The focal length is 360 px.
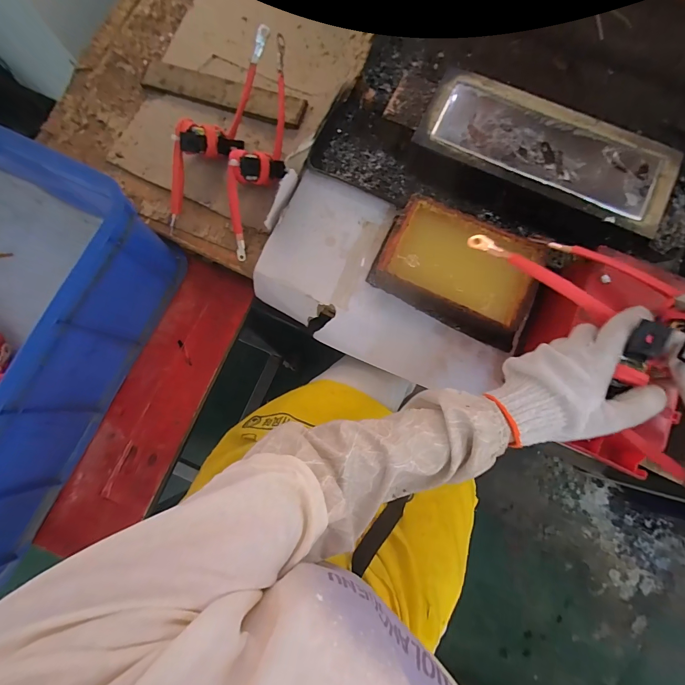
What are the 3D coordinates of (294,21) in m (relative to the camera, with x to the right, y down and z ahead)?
(-0.089, -0.598, 0.673)

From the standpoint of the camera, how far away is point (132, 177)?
627mm

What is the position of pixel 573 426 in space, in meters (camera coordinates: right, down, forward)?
(0.205, 0.074, 0.320)

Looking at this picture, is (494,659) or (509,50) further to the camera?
(494,659)

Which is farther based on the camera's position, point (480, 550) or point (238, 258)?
point (480, 550)

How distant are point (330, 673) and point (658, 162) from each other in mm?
668

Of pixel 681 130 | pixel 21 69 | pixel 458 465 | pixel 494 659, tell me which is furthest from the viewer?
pixel 21 69

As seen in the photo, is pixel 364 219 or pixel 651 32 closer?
pixel 364 219

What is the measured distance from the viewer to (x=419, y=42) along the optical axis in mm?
632

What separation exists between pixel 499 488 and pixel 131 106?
1404 millimetres

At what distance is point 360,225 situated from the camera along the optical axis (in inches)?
22.48

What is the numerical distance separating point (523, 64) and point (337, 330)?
1.851 feet

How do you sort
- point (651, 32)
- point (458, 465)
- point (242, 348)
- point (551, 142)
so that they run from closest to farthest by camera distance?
point (458, 465) < point (551, 142) < point (651, 32) < point (242, 348)

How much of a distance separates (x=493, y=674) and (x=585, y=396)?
1280mm

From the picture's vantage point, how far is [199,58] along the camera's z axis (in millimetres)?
654

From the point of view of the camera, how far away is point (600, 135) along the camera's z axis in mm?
498

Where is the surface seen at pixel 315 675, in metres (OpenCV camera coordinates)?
(-0.012, 0.153, 0.166)

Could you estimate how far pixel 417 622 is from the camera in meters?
0.438

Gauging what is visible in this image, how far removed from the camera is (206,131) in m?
0.565

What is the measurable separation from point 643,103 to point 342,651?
0.859 metres

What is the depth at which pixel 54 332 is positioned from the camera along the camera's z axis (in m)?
0.427

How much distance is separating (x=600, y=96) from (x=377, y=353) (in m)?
0.577

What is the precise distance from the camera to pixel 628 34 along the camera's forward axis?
637 millimetres
